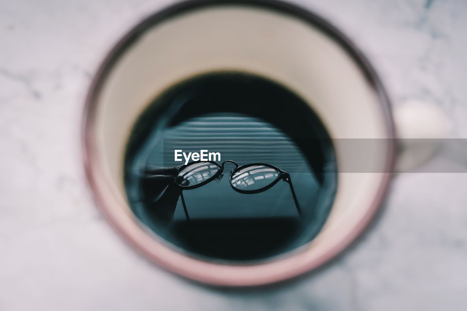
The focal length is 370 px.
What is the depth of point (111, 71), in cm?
9.4
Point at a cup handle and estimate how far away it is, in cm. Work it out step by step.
Location: (418, 133)
Endpoints: (408, 171), (426, 103)
Apparent size = √((426 − 408)² + (171 − 103)²) = 70 px
Real size ≈ 2.0 cm
Distance = focal length × real size / apparent size = 370 × 2.0 / 70 = 10.6 cm
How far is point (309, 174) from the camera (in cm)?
14.8
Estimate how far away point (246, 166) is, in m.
0.147
